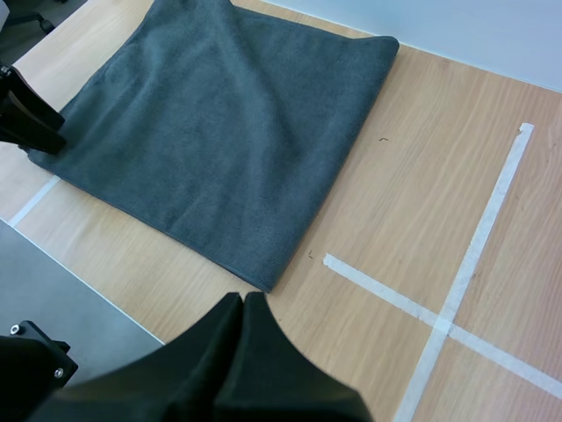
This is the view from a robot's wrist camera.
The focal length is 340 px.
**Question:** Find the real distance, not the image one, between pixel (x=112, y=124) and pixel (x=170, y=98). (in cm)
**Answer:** 8cm.

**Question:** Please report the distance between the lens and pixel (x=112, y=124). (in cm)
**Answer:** 42cm.

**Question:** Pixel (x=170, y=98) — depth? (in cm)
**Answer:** 43cm.

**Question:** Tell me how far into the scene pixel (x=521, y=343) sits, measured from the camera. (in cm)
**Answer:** 28cm.

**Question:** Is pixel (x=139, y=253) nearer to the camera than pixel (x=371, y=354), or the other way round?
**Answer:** Pixel (x=371, y=354).

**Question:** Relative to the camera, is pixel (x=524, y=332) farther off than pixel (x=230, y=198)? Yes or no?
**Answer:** No.

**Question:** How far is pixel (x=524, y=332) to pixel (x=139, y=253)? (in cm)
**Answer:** 36cm.

